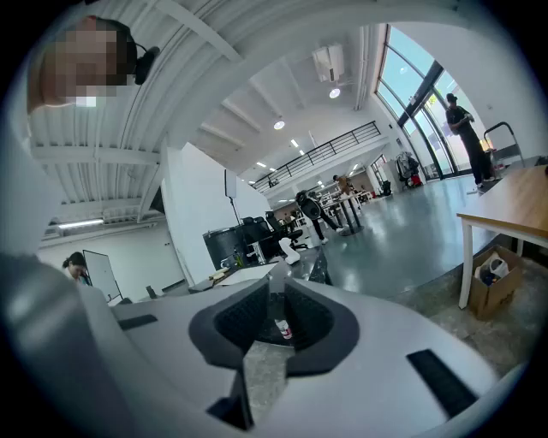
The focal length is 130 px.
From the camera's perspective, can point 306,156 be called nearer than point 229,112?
No

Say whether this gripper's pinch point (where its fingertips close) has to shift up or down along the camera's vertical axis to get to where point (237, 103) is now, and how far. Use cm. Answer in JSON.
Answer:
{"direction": "up", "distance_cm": 515.7}

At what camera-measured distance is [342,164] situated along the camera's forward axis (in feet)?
19.253

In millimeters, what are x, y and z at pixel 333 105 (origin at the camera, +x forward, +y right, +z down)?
(5211, 3077, -5813)

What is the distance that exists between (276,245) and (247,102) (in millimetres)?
6355

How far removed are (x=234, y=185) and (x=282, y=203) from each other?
6376 millimetres

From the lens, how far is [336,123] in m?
5.635

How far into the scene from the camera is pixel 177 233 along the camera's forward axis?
4.950 feet

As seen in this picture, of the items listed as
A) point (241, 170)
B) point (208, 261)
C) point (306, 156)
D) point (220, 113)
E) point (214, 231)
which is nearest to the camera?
point (208, 261)

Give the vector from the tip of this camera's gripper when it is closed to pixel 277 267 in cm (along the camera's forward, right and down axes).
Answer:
(71.5, 2.7, 28.6)

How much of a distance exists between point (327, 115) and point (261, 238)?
288.57 inches

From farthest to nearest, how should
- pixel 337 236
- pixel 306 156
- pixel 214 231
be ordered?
pixel 306 156
pixel 337 236
pixel 214 231

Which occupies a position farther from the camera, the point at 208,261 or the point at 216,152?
the point at 216,152

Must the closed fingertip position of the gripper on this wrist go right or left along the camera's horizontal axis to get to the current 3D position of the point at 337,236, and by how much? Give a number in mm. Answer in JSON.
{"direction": "right", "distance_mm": 1575}

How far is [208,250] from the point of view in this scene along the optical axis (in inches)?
75.13

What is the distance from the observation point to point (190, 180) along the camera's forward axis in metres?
2.464

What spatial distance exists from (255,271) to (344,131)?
766.0cm

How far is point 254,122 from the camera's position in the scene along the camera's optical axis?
19.647 feet

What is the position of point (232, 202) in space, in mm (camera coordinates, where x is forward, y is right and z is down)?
(1959, -661, -218)

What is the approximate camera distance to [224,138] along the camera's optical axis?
608.9 cm

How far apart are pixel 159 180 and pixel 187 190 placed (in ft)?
3.751

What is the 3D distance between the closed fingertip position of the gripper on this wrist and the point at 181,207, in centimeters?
189.2

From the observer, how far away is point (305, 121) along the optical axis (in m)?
6.119

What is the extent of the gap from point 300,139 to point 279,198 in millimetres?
3889

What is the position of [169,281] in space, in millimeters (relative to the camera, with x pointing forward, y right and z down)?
(3562, -3762, 2313)

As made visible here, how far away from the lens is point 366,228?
2.615 metres

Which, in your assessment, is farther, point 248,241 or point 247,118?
point 247,118
